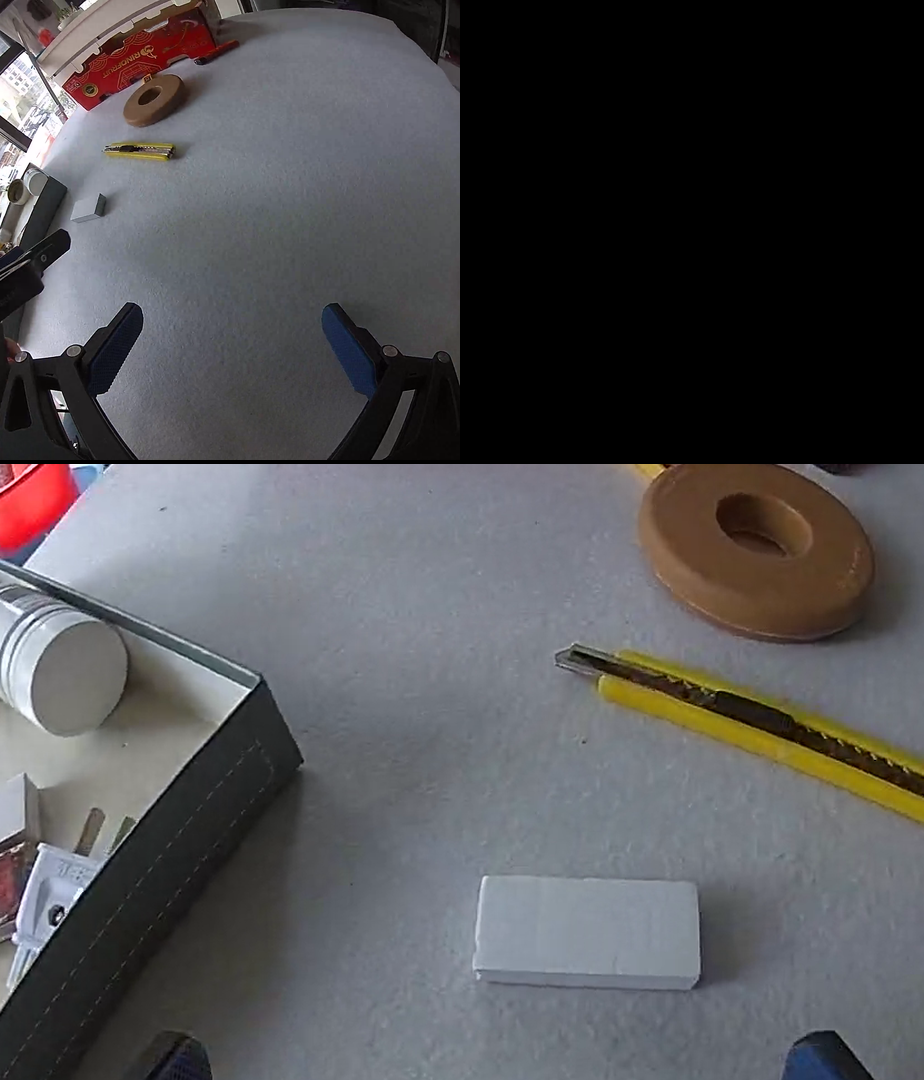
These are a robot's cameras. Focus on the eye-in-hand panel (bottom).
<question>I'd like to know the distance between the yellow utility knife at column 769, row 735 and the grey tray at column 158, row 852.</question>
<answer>about 157mm</answer>
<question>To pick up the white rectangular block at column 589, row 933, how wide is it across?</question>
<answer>about 24mm</answer>
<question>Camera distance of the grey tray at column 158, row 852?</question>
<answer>about 148mm</answer>
